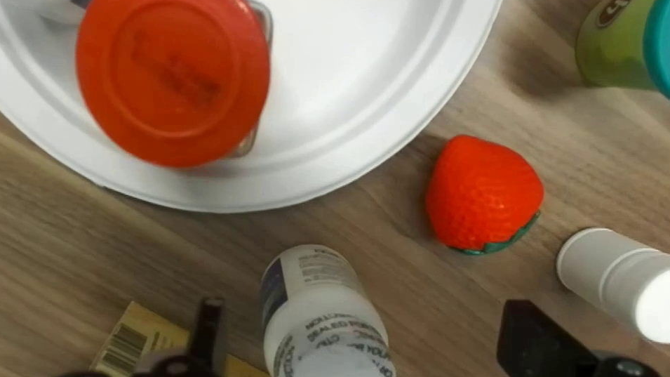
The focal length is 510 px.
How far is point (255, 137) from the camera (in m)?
0.218
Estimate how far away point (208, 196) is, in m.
0.214
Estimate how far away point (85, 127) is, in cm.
20.7
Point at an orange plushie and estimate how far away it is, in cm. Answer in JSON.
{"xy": [483, 193], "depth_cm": 19.5}
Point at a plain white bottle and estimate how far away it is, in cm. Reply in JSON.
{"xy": [633, 285], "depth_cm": 19.9}
